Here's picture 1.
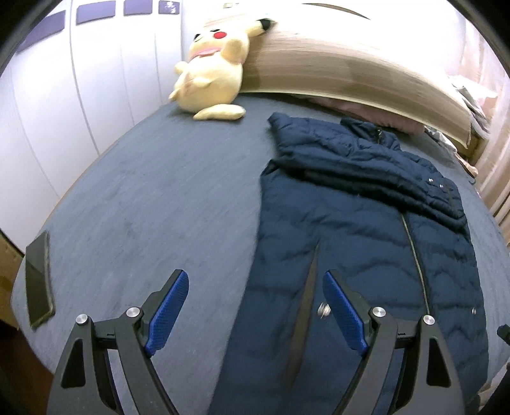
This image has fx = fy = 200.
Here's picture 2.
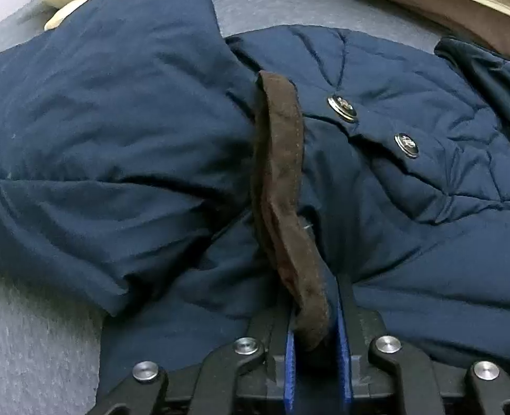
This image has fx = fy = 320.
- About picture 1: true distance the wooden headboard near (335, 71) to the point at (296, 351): 655 mm
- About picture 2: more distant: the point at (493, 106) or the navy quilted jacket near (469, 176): the point at (493, 106)
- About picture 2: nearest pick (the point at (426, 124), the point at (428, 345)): the point at (428, 345)
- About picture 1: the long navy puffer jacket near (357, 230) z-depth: 220 mm
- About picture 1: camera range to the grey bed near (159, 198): 254 mm
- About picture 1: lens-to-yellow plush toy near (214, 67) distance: 375 mm
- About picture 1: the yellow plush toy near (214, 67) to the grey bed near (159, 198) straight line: 373 mm
